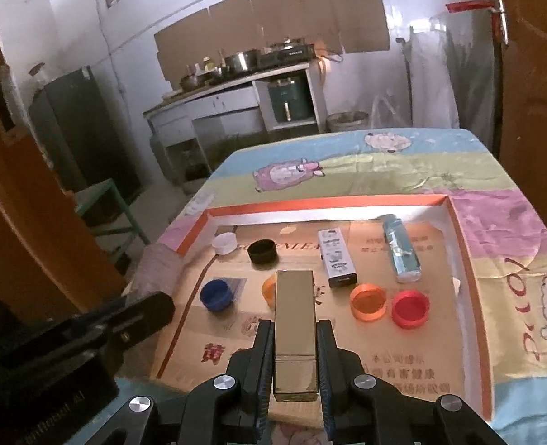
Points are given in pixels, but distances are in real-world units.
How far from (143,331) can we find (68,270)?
0.23 metres

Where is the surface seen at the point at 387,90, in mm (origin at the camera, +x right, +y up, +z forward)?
(776, 959, 1709)

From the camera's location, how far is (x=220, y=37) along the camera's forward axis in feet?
5.89

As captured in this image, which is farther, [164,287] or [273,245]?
[273,245]

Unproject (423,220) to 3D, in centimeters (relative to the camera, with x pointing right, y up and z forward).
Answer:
(16.0, 0.5, 26.9)

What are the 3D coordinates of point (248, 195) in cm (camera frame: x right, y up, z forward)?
(-4.0, 4.2, 43.7)

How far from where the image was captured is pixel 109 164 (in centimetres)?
236.6

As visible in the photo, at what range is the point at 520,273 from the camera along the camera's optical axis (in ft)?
0.60

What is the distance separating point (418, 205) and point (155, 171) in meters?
2.81

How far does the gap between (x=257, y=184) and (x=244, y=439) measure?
0.42 meters

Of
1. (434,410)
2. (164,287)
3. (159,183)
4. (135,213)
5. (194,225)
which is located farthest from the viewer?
(159,183)

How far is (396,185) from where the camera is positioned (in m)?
0.35

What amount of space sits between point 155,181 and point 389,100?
2.39m

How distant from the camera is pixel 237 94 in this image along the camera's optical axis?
5.123 feet

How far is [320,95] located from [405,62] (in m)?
0.69

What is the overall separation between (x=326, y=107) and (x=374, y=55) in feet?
1.77

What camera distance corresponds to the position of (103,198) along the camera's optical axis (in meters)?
2.24

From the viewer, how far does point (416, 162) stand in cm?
38.7

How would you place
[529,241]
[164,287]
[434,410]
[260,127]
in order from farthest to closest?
[260,127], [529,241], [164,287], [434,410]

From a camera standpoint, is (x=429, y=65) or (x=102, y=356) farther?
(x=429, y=65)

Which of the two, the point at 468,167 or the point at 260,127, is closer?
the point at 468,167

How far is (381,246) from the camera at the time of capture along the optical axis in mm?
262

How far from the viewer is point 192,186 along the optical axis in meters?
2.14
